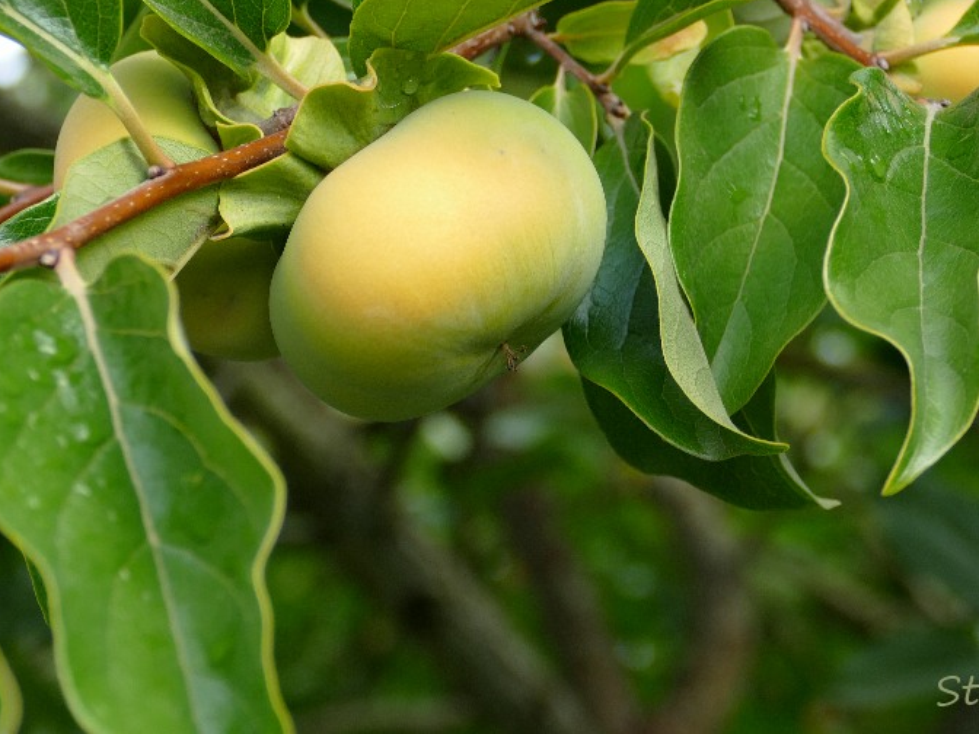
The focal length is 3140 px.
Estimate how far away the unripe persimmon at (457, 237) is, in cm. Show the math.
Edge pixels: (288, 369), (587, 151)
True span ≈ 6.3 cm
Span in pixels = √((587 - 288)² + (369 - 151)²) = 370 px
Distance from the camera = focal length × true span / span in pixels = 3140 × 6.3 / 370 = 53.5 cm
